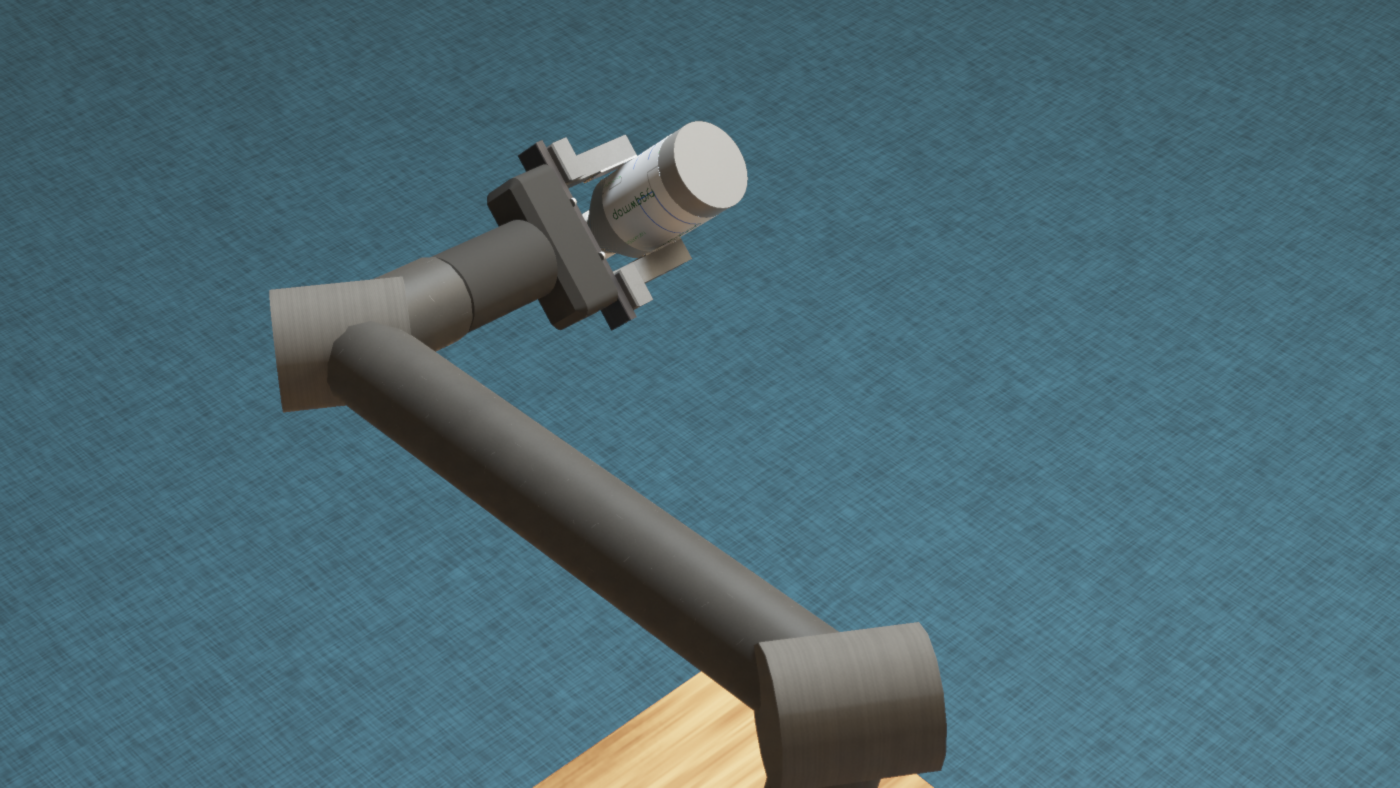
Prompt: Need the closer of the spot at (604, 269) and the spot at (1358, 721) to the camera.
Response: The spot at (604, 269)

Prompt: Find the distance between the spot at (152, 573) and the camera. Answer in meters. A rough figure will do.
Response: 2.5 metres

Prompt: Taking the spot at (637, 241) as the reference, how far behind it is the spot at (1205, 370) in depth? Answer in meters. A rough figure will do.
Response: 1.4 metres

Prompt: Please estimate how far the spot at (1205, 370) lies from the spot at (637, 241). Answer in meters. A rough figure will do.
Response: 1.5 metres

